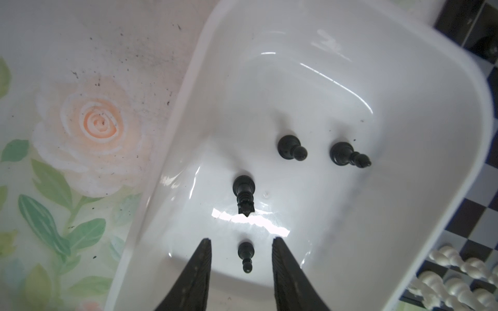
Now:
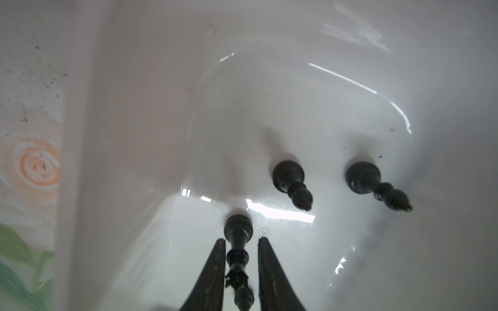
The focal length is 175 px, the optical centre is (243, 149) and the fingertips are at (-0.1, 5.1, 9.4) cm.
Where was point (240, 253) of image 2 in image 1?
[247, 194]
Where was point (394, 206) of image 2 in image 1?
[360, 164]
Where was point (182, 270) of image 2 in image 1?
[196, 222]
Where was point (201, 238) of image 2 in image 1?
[213, 193]
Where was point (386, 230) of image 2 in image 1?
[357, 195]
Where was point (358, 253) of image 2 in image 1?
[337, 215]
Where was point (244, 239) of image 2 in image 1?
[250, 188]
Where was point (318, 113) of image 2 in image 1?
[312, 103]
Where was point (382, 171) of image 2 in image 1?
[355, 151]
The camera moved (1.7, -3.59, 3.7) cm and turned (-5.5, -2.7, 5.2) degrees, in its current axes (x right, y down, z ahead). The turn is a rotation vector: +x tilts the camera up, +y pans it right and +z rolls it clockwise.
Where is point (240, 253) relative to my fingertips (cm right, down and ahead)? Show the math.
Same point in image 1: (247, 194)
Lens distortion: small
Without the rotation = (247, 194) rotated by (5.5, 2.7, -5.2) degrees = (258, 176)
Parallax in y = 176 - 253 = -77 px
Pixels from centre = 176 - 149 = 27 px
Depth = (focal length * move down - pixels from centre * move ahead) / parallax = (175 * (-3.59) - 27 * 3.7) / (-77) = (-628.25 - 99.9) / (-77) = -728.15 / (-77) = 9.5 cm
Right of the camera ~ -0.1 cm
Down from the camera ~ 5.3 cm
From the fingertips = (right, down, depth) - fingertips = (-0.1, 5.3, 9.5) - (-0.1, 5.1, 9.4) = (0.0, 0.2, 0.1) cm
Between the fingers? yes
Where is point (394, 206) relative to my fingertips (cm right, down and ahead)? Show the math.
Same point in image 1: (360, 164)
Lens distortion: small
Without the rotation = (360, 164) rotated by (5.5, 2.7, -5.2) degrees = (372, 136)
Parallax in y = 136 - 206 = -70 px
Pixels from centre = 136 - 149 = -13 px
Depth = (focal length * move down - pixels from centre * move ahead) / parallax = (175 * (-3.59) - (-13) * 3.7) / (-70) = (-628.25 - (-48.1)) / (-70) = -580.15 / (-70) = 8.3 cm
Right of the camera ~ 7.2 cm
Down from the camera ~ 2.5 cm
From the fingertips = (right, down, depth) - fingertips = (7.2, 2.5, 8.3) - (-0.1, 5.1, 9.4) = (7.3, -2.6, -1.1) cm
Between the fingers? no
